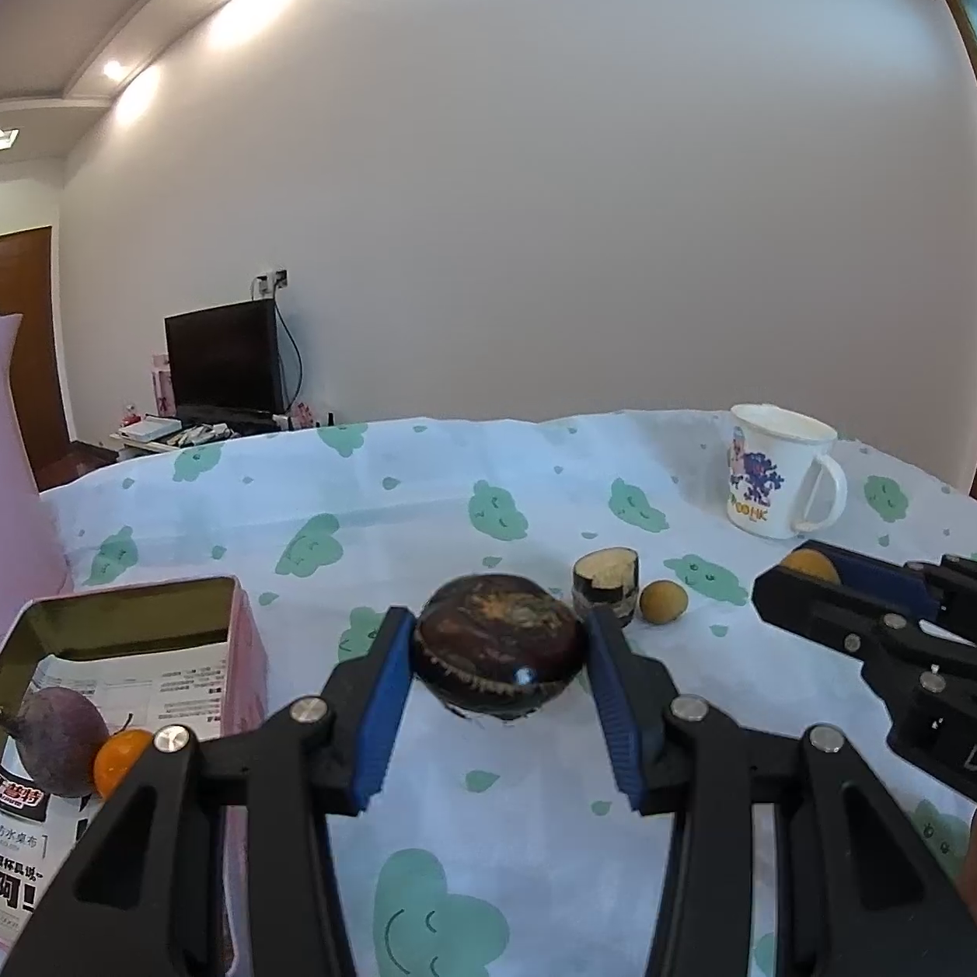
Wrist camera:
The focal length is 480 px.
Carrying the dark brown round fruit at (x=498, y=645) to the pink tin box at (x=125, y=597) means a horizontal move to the left in the frame.
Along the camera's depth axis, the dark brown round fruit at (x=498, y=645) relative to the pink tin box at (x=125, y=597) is closer.
